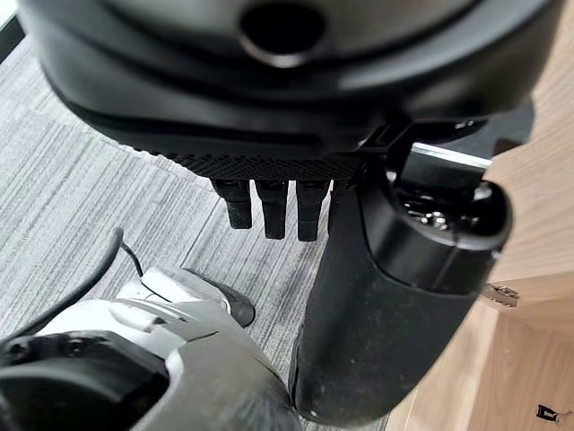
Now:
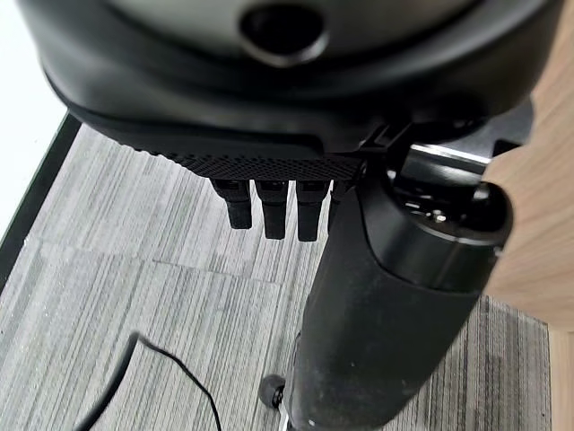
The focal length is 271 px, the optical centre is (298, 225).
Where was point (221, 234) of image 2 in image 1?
hidden
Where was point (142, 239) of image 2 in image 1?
hidden
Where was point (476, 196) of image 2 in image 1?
on the gripper
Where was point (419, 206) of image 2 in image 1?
on the gripper
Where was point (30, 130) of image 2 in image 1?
out of view
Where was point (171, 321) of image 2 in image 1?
[104, 198]
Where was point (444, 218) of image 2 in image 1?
on the gripper
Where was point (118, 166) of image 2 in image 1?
hidden
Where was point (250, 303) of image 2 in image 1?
[184, 201]
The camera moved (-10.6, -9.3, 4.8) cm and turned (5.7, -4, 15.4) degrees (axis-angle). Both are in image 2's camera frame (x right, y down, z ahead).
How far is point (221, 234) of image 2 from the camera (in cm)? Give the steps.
Match in image 1: hidden, so can't triangulate
Estimated depth: about 62.8 cm
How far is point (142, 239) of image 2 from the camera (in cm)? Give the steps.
Match in image 1: hidden, so can't triangulate
Estimated depth: about 63.4 cm
